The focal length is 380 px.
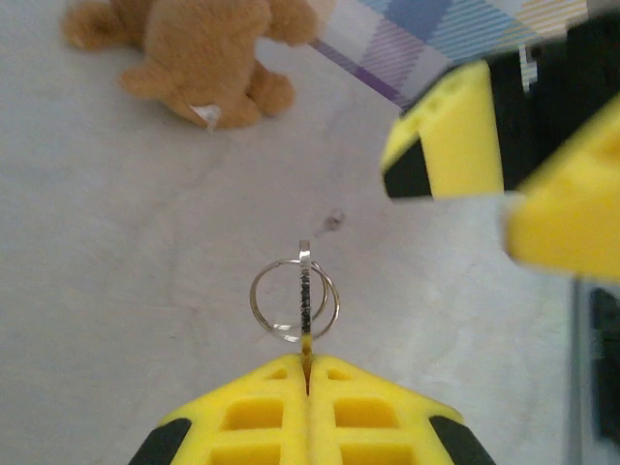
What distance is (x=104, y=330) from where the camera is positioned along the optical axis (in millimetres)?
227

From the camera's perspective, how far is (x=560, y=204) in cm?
8.3

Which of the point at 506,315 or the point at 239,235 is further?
the point at 506,315

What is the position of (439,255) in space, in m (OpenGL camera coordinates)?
(0.139, -0.022, -0.391)

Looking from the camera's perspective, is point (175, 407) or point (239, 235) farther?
point (239, 235)

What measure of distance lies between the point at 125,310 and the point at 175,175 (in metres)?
0.134

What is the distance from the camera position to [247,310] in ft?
0.887

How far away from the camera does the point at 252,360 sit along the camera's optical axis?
0.814ft

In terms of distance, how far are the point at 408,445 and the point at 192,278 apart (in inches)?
9.22

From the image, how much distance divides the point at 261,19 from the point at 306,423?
351mm

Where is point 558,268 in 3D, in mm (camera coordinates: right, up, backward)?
(60, -8, -89)

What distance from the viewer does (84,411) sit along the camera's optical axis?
0.648 ft

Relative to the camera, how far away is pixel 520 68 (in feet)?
0.500

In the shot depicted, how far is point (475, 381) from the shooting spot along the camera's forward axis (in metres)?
0.302

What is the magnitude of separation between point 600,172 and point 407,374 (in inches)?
9.28

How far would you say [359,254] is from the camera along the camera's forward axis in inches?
13.77

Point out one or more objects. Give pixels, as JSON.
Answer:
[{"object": "small flat brass key", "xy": [306, 295]}, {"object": "thin wire ring", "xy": [267, 299]}]

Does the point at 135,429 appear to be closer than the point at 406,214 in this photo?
Yes
